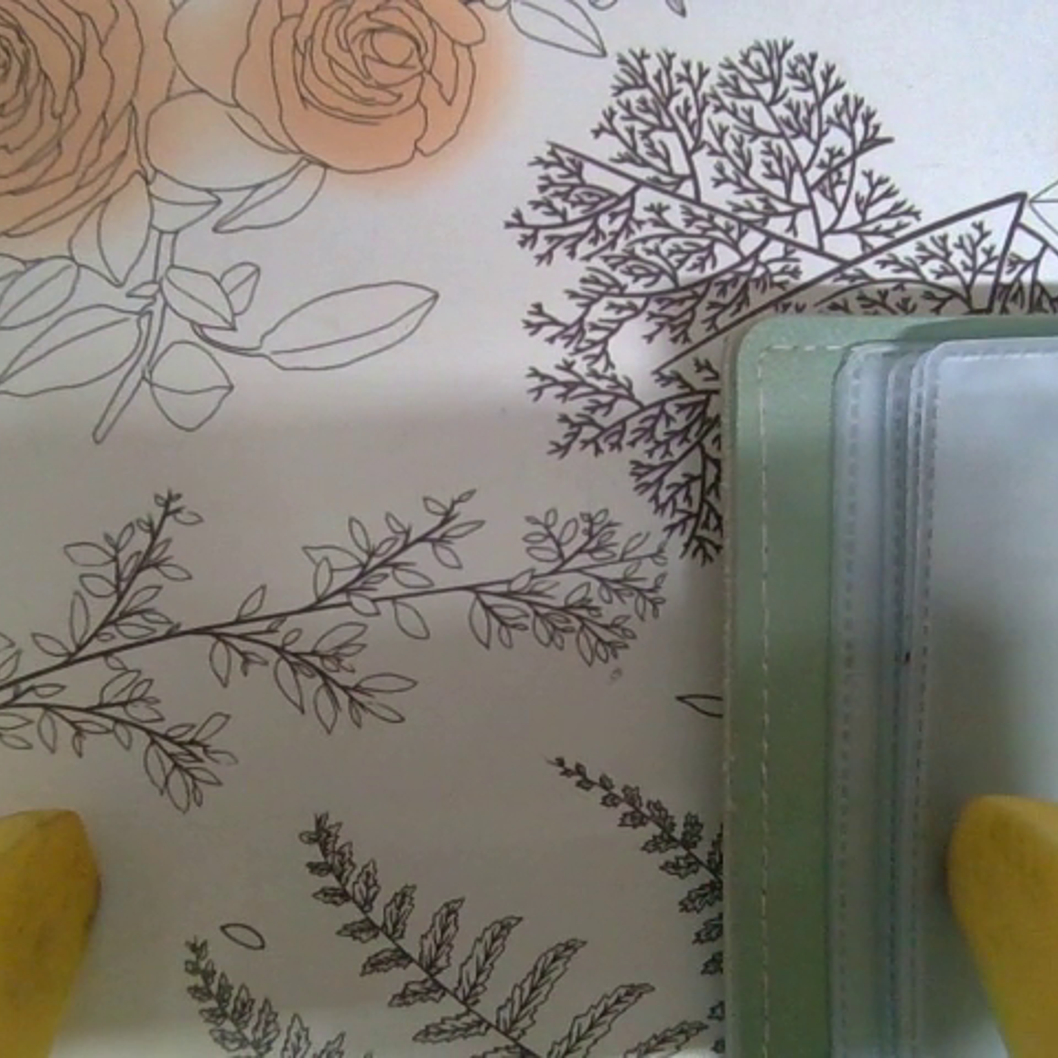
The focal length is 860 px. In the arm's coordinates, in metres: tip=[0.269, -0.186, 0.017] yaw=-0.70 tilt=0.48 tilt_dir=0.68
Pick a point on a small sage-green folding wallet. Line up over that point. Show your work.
Small sage-green folding wallet: pixel (966, 494)
Spot straight below the gripper: (513, 829)
Offset right in the image: about 0.044 m
Offset up in the image: about 0.037 m
Image right, in the arm's axes = (cos(yaw), sin(yaw)) = (cos(-0.70), sin(-0.70)) = (0.765, -0.644)
Image up, in the arm's axes = (-sin(yaw), cos(yaw)) = (0.644, 0.765)
Move = offset right * image right + offset up * image up = 0.044 * (0.765, -0.644) + 0.037 * (0.644, 0.765) = (0.057, 0.000) m
Target = tip + move = (0.269, -0.186) + (0.057, 0.000) = (0.326, -0.186) m
Length of the move = sqrt(0.057^2 + 0.000^2) = 0.057 m
Lined up before the move (within 0.02 m)? 0.057 >= 0.02, so no
